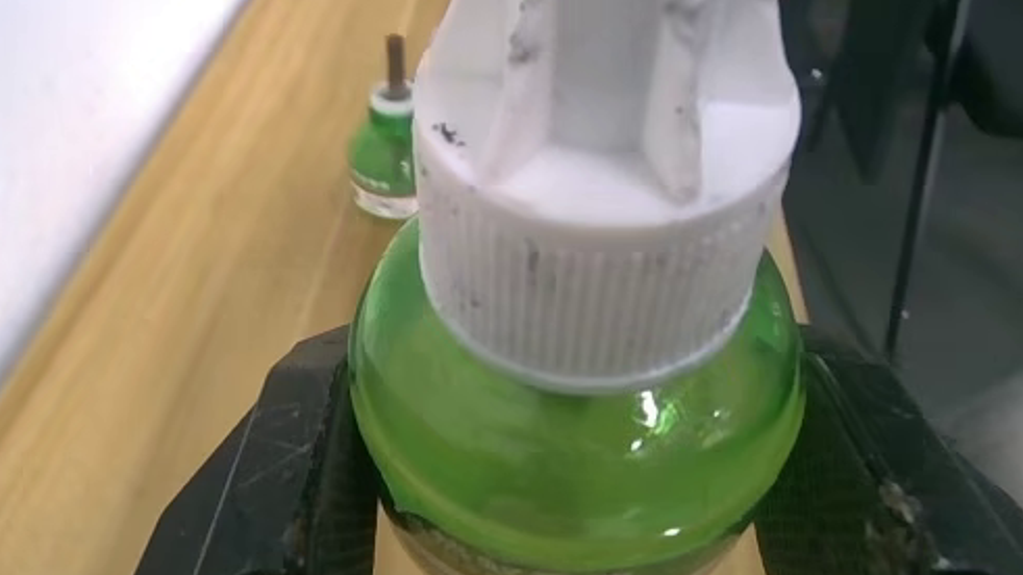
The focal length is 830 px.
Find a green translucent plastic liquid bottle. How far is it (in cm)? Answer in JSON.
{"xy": [565, 513], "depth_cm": 6.4}
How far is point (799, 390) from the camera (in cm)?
7.4
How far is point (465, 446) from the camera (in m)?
0.07
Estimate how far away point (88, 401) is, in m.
0.29
